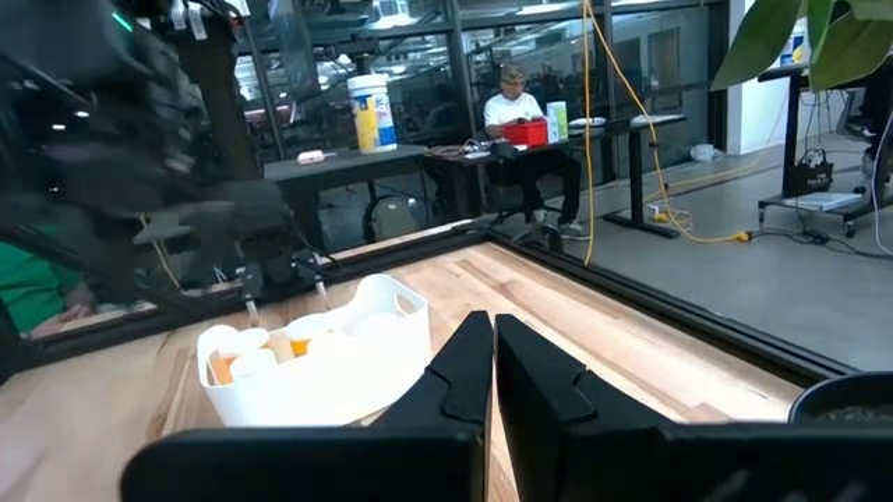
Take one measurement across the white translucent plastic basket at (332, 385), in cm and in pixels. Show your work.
Actual span ~ 18.5 cm
Edges: (210, 398), (429, 326)
Apparent span = sqrt((429 - 210)**2 + (398 - 326)**2) = 231 px
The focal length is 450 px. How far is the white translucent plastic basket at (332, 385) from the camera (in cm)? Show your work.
Distance from the camera = focal length * actual span / apparent span = 450 * 18.5 / 231 = 36.0 cm
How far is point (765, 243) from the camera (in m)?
2.599
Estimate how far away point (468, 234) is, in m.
0.853
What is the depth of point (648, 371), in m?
0.398
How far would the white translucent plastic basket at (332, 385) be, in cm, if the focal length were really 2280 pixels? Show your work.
Distance from the camera = focal length * actual span / apparent span = 2280 * 18.5 / 231 = 182.6 cm
